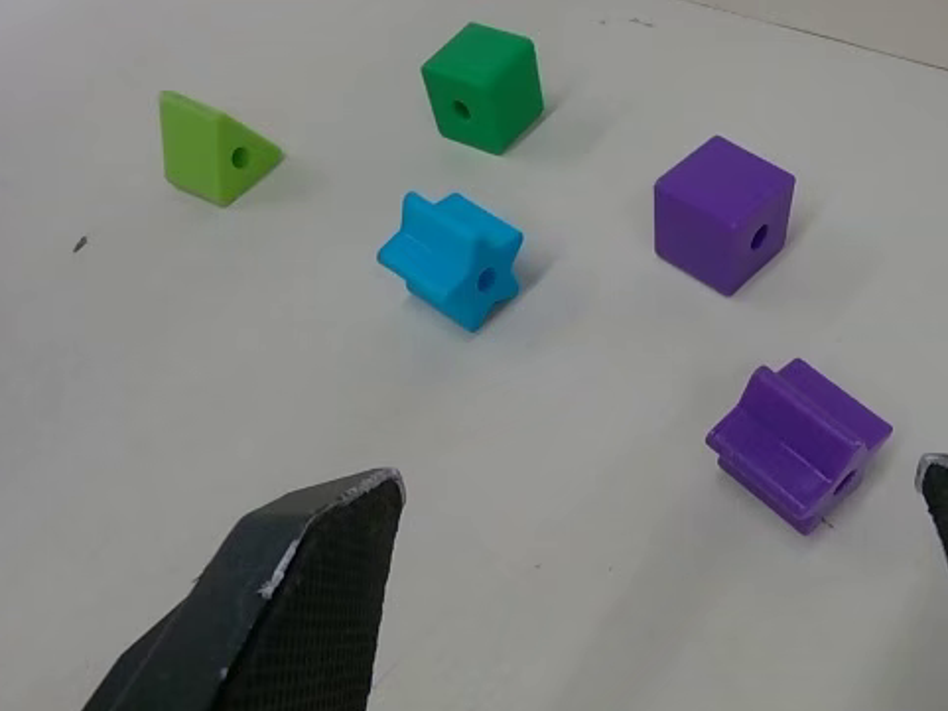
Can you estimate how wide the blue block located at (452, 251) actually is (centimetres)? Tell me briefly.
To grasp the blue block located at (452, 251), the gripper must open about 3.8 centimetres.
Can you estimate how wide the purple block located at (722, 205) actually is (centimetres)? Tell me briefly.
To grasp the purple block located at (722, 205), the gripper must open about 4.1 centimetres.
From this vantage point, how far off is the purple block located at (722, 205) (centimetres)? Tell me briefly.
The depth of the purple block located at (722, 205) is 20.6 centimetres.
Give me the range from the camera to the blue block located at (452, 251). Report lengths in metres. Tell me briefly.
In camera coordinates, the blue block located at (452, 251) has a depth of 0.212 metres.
